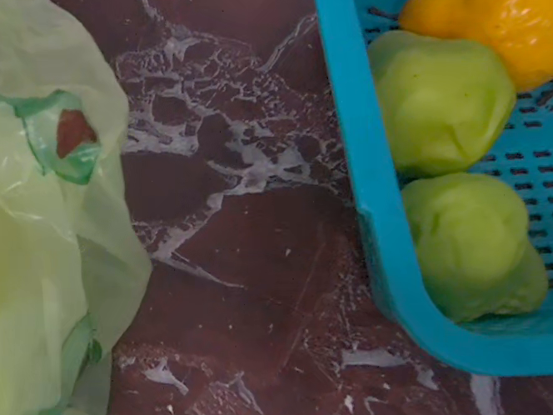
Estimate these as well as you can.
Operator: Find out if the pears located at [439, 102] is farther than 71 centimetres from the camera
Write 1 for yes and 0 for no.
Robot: 0
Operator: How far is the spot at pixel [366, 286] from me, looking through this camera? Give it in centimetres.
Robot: about 35.9 centimetres
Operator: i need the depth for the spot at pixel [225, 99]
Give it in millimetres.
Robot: about 382 millimetres
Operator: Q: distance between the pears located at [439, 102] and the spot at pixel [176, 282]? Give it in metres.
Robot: about 0.160 metres
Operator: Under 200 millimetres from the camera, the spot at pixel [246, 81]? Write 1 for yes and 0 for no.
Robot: 0
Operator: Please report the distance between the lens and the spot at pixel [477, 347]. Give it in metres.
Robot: about 0.245 metres
